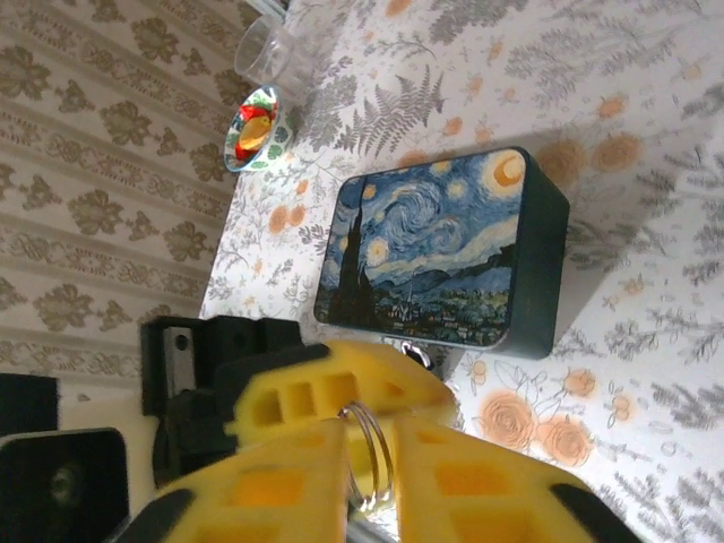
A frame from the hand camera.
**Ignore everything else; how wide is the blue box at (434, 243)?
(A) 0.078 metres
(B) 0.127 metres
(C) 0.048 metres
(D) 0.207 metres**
(B) 0.127 metres

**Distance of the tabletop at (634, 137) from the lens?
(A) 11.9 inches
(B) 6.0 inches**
(A) 11.9 inches

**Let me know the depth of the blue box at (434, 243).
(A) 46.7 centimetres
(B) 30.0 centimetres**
(B) 30.0 centimetres

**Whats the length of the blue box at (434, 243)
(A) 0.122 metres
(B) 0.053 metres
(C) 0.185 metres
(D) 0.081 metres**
(C) 0.185 metres

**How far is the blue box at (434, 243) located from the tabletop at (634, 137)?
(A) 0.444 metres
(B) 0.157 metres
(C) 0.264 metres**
(B) 0.157 metres

